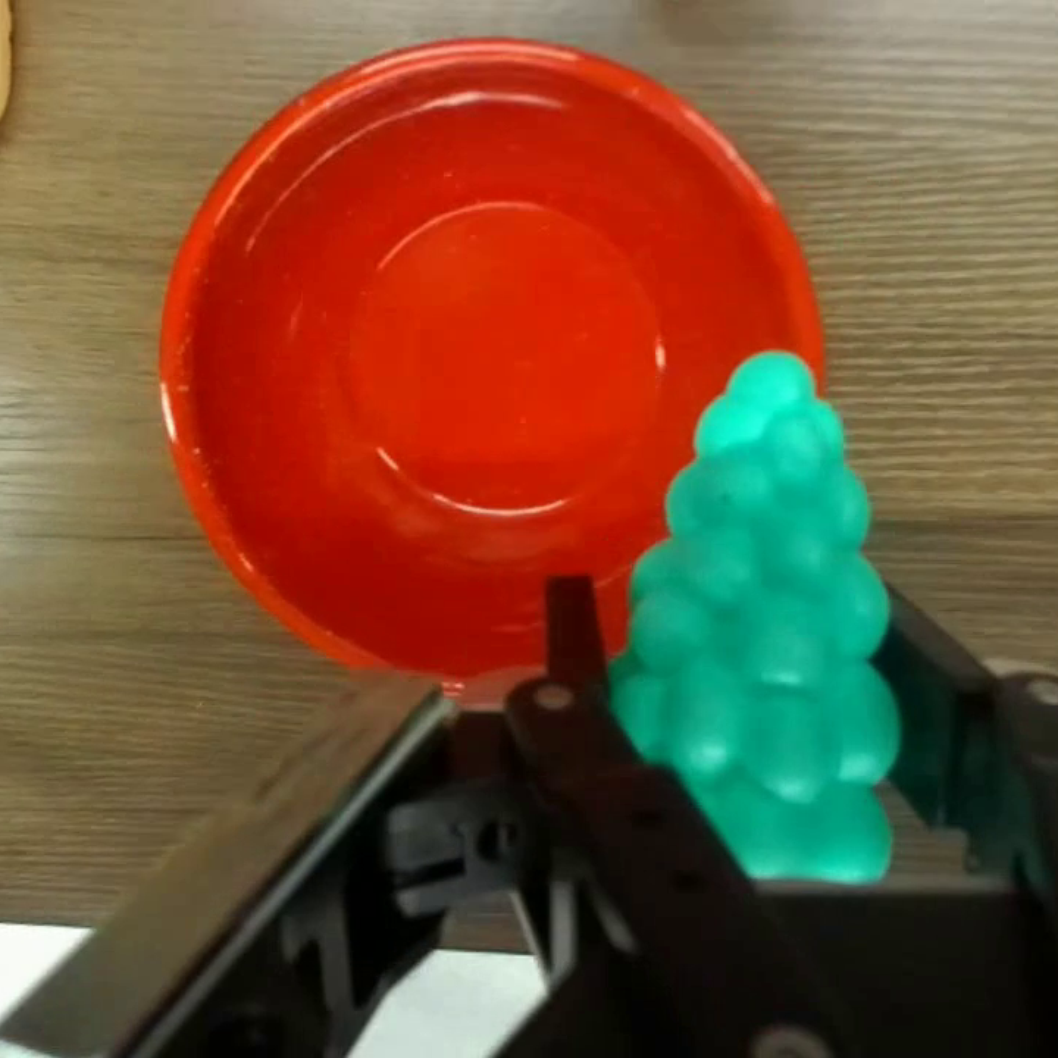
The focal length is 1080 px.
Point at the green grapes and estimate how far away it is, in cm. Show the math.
Location: (766, 634)
Opposite edges: (631, 617), (888, 617)
Size in the image = 888 - 631 = 257 px
Real size ≈ 3.6 cm
Depth = focal length * real size / size in the image = 1080 * 3.6 / 257 = 15.1 cm
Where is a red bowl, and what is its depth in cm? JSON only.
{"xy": [494, 338], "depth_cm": 30.9}
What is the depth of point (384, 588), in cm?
29.4
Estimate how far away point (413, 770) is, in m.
0.11
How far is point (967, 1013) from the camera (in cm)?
8.2
